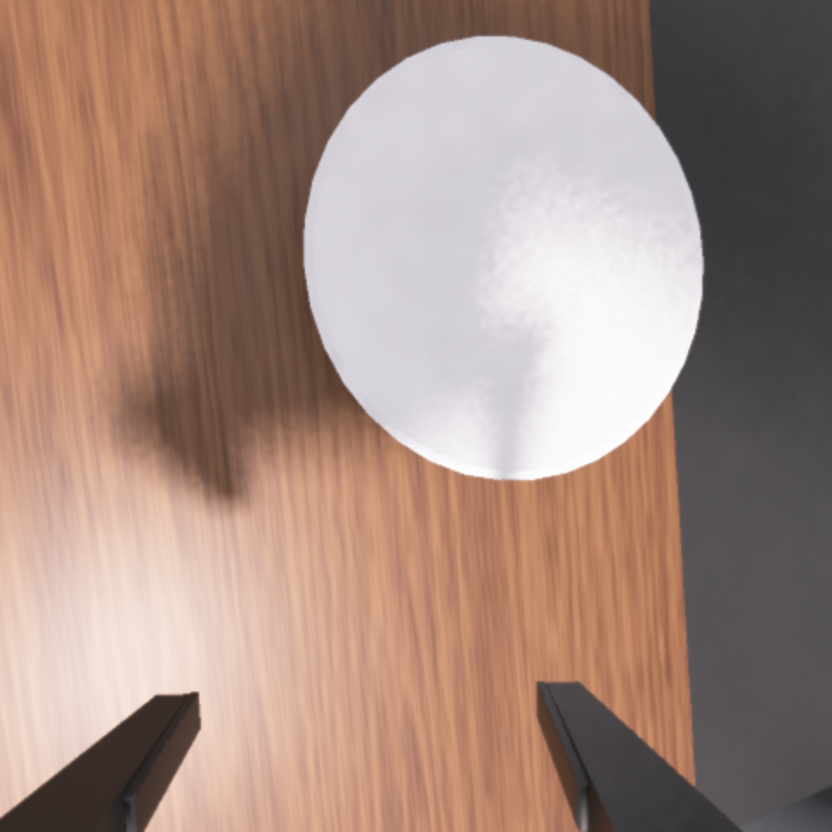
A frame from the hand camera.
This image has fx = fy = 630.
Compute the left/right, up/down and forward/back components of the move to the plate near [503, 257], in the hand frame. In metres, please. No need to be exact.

Right 0.04 m, up 0.11 m, forward 0.10 m

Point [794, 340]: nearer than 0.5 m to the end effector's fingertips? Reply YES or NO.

YES

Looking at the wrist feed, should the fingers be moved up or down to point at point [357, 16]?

Up

